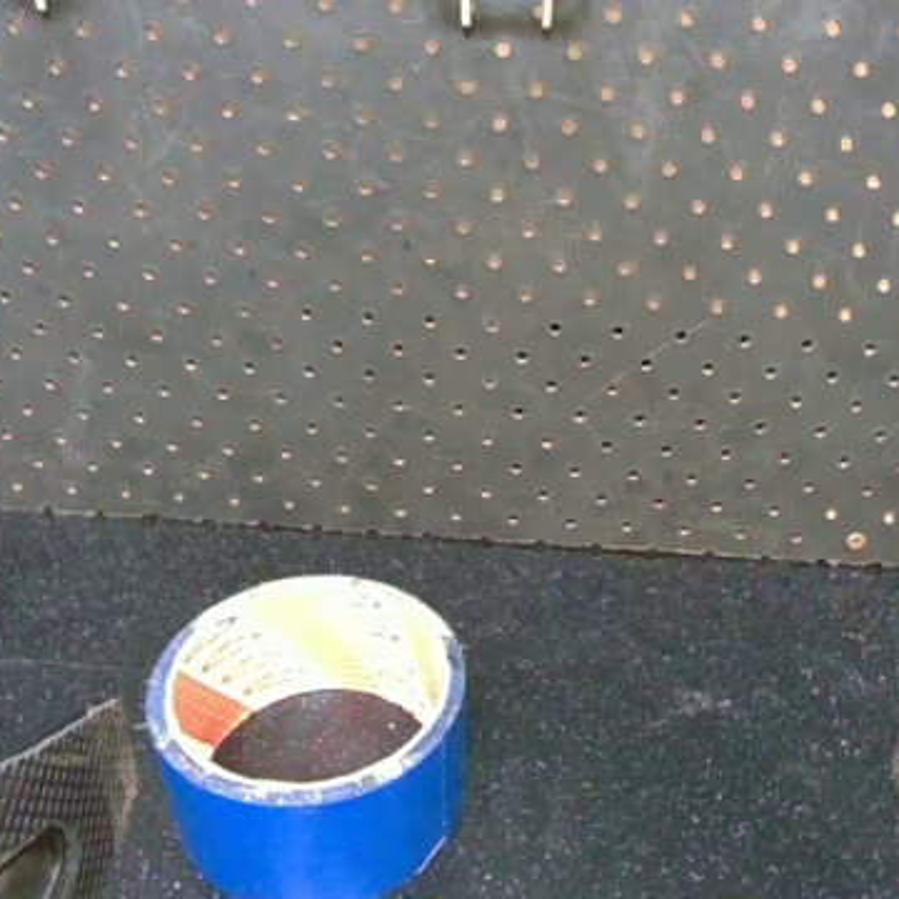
gripper nearer the pegboard seen at (817,278) vs the tape roll seen at (335,835): tape roll
